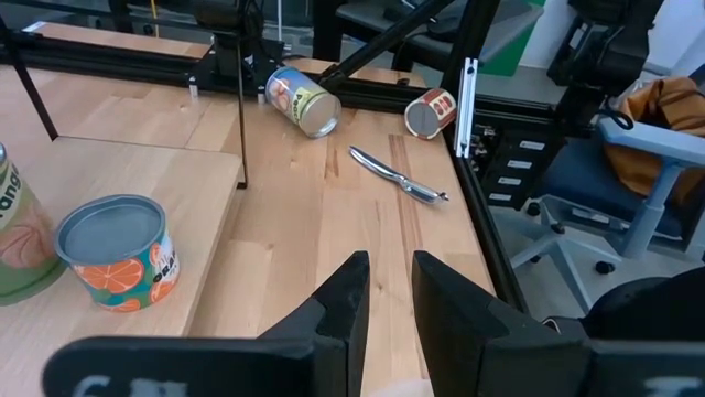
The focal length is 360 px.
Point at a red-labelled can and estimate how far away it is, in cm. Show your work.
Position in the image: (432, 110)
Opposite edges: (409, 130), (451, 95)
Size in pixels = sqrt((451 - 409)**2 + (130 - 95)**2) = 55 px
Real size ~ 8.4 cm
Distance from the camera = focal length * real size / size in pixels = 360 * 8.4 / 55 = 55.0 cm
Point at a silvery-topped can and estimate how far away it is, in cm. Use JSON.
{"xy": [33, 268], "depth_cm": 24.7}
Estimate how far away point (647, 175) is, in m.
1.032
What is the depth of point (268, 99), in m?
0.558
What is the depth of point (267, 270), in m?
0.353
